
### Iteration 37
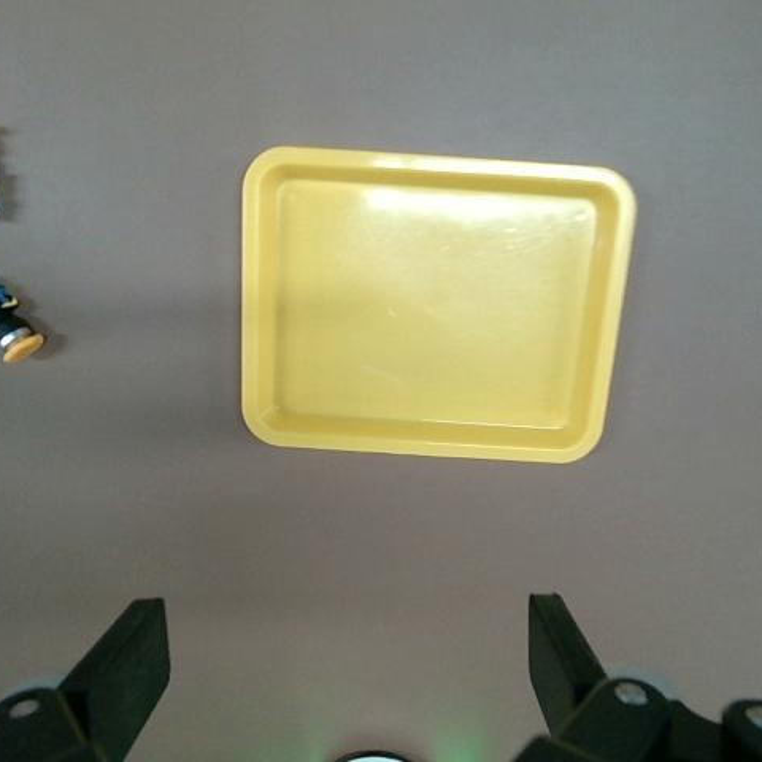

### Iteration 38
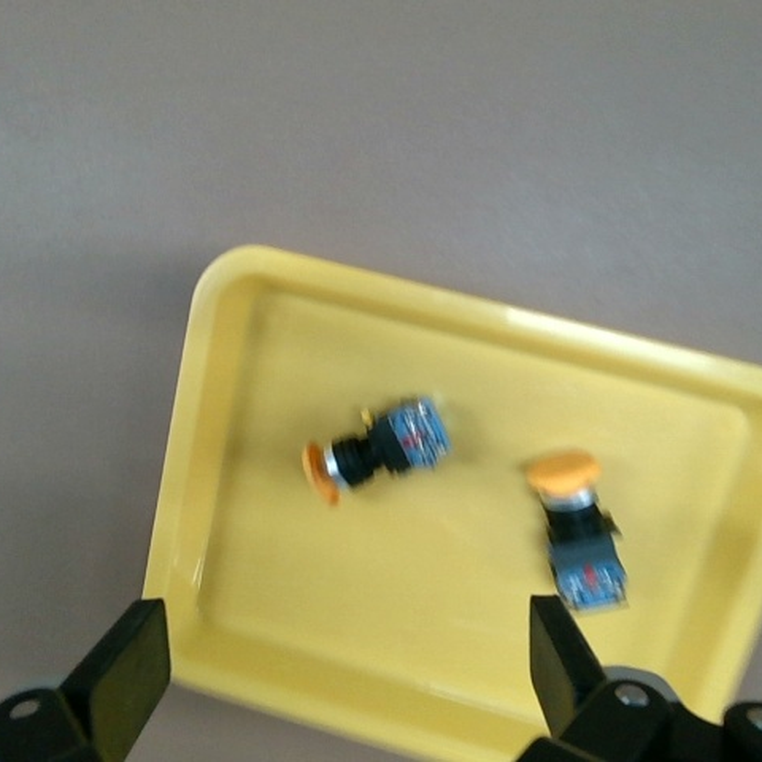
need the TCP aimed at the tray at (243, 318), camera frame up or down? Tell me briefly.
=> Shift up.
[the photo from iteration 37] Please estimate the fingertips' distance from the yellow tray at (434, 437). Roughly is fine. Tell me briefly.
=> Estimated at 41 cm.
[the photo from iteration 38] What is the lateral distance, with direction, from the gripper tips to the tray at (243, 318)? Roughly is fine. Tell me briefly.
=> Something like 7 cm to the left.
